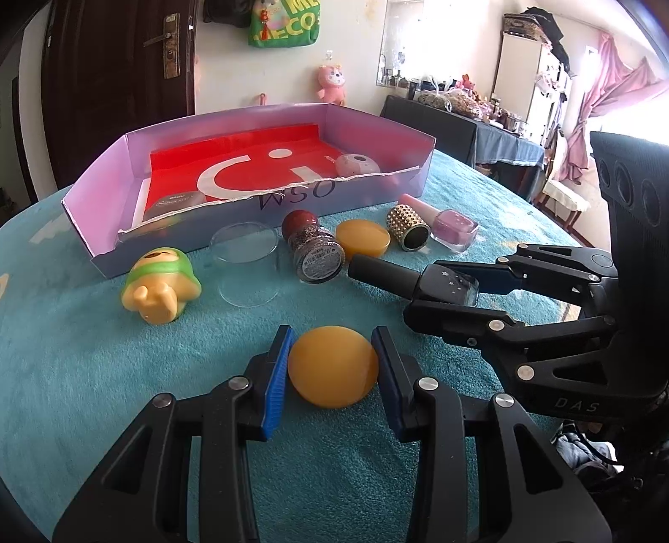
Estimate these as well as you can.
(1) Give me the range from the camera to the pink polish bottle at 454,228.
A. 188 millimetres B. 774 millimetres C. 301 millimetres D. 483 millimetres
Solution: A.
(2) Give me the range from the camera to the surface at 483,312.
A. 50 millimetres B. 101 millimetres
Solution: B.
(3) Give me the range from the camera to the studded gold cap at 409,228.
A. 174 millimetres B. 110 millimetres
Solution: A.
(4) Give me the range from the camera to the glitter jar at 317,252.
A. 80 millimetres B. 142 millimetres C. 45 millimetres D. 251 millimetres
Solution: B.
(5) Give me the range from the camera to the green-capped toy at 161,285.
A. 66 millimetres B. 103 millimetres C. 43 millimetres D. 27 millimetres
Solution: B.
